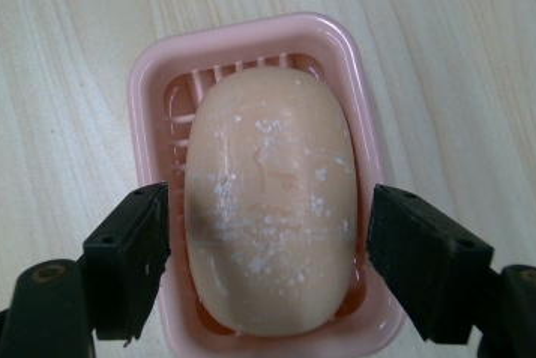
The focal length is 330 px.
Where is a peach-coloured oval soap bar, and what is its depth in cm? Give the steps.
Position in the image: (271, 184)
Edges: (271, 68), (271, 336)
Span in the image = 336 - 68 = 268 px
True span: about 9.1 cm
Depth = focal length * true span / span in the image = 330 * 9.1 / 268 = 11.2 cm
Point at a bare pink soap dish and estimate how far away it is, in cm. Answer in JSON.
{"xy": [299, 41], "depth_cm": 11.9}
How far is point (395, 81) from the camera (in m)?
0.147
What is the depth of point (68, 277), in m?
0.062
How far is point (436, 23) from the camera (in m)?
0.147
